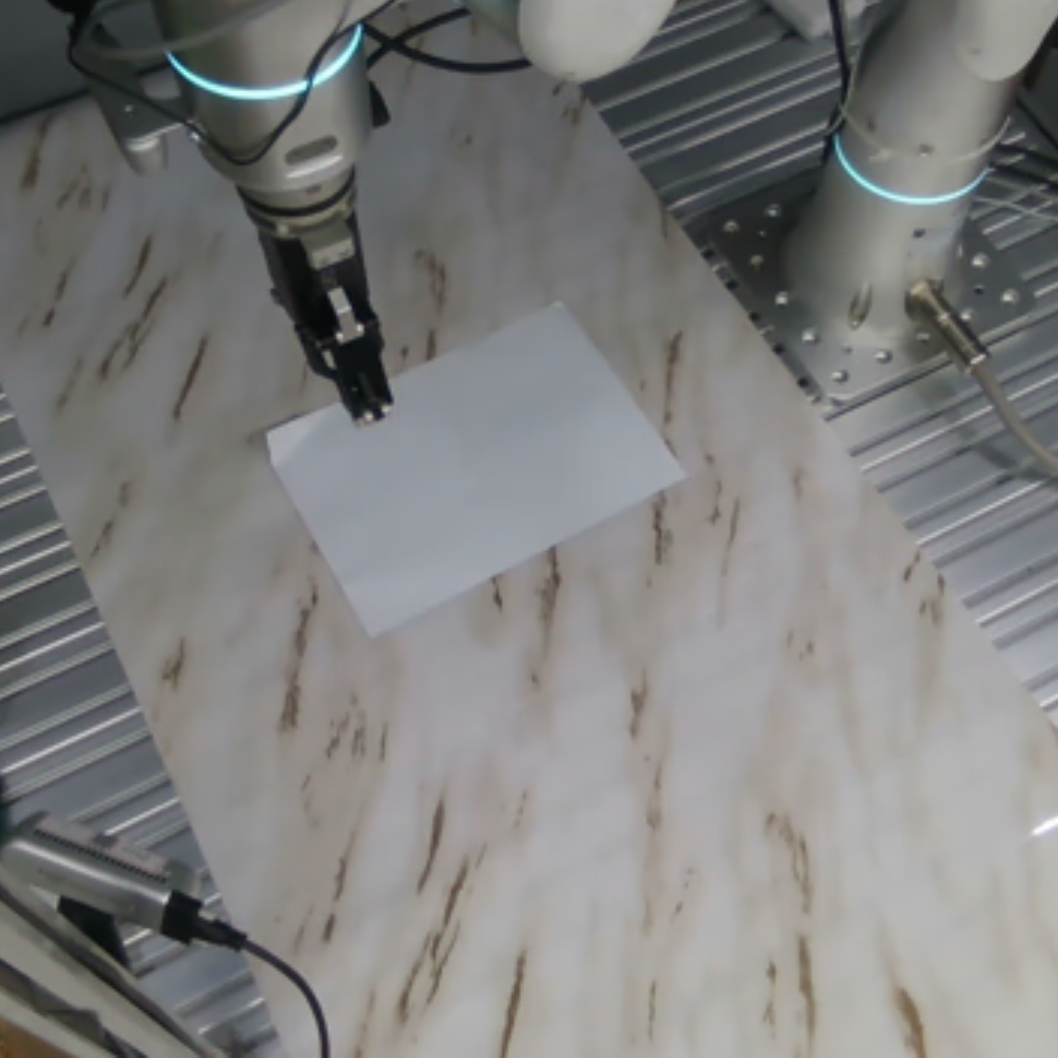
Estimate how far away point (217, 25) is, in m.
0.647
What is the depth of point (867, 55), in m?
1.024
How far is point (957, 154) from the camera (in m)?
1.044
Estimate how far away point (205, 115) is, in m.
0.711
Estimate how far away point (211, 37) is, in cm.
65.3
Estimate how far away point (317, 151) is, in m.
0.731
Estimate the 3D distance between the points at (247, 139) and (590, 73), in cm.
18.3
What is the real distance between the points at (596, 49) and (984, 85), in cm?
44.9
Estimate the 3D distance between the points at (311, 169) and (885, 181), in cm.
51.9
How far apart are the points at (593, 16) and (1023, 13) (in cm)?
42.9
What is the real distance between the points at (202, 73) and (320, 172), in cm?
8.6
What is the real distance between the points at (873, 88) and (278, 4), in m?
0.535
